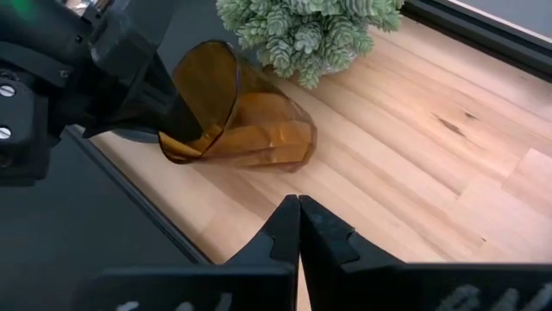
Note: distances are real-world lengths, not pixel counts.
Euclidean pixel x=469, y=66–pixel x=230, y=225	295 millimetres
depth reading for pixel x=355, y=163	282 millimetres
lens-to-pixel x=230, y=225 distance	296 millimetres
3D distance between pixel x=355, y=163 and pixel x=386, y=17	133 millimetres
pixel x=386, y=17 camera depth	218 millimetres
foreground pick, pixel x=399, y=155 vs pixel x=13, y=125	Pixel x=13, y=125
